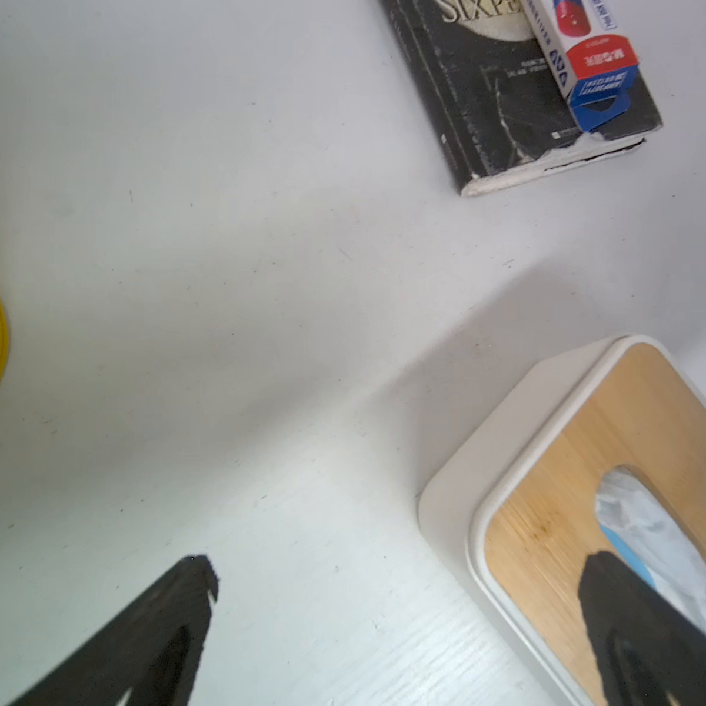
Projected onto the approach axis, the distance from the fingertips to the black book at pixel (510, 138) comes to 20cm.
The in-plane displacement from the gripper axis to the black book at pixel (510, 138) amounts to 6cm right and 9cm up.
